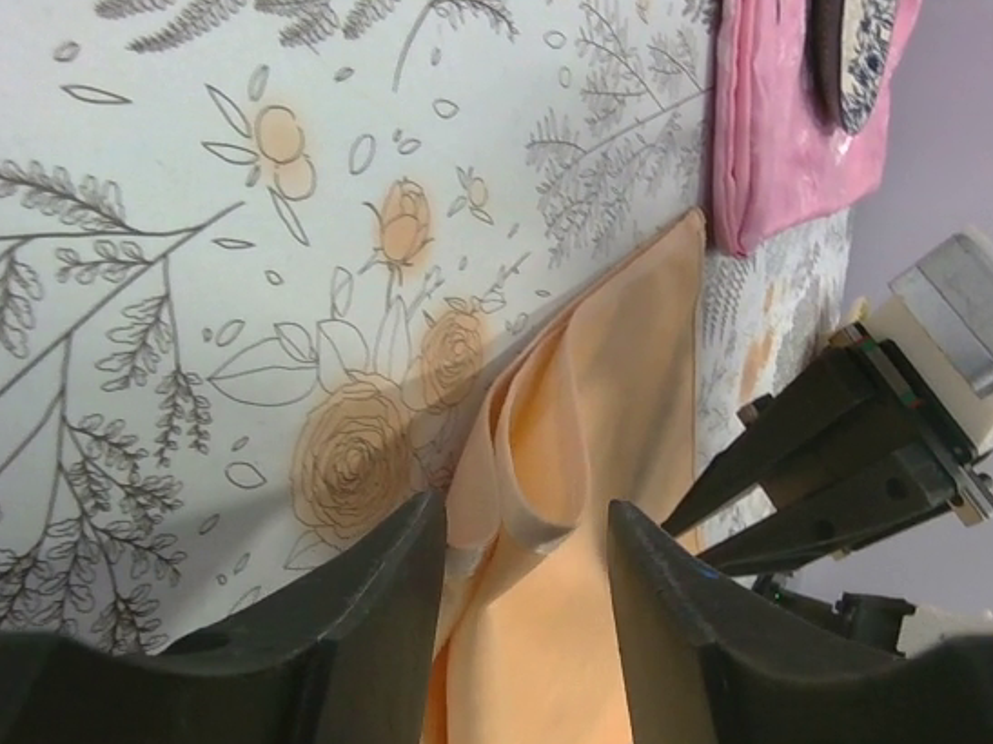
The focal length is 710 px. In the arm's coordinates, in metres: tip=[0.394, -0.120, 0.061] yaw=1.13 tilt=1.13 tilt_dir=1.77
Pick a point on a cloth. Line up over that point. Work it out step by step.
Cloth: pixel (788, 169)
Spot straight below the gripper: (368, 472)
Error right in the picture ≈ 0.342 m
Error up in the picture ≈ 0.081 m
Picture right, in the arm's axes = (cos(yaw), sin(yaw)) = (cos(1.13), sin(1.13)) = (0.427, 0.904)
Picture up, in the arm's axes = (-sin(yaw), cos(yaw)) = (-0.904, 0.427)
Move = error right × picture right + error up × picture up = 0.342 × (0.427, 0.904) + 0.081 × (-0.904, 0.427) = (0.073, 0.344) m
New position = tip + move = (0.394, -0.120) + (0.073, 0.344) = (0.467, 0.224) m
Length of the move = √(0.073² + 0.344²) = 0.352 m
Lined up before moving (within 0.02 m)? 0.352 ≥ 0.02, so no
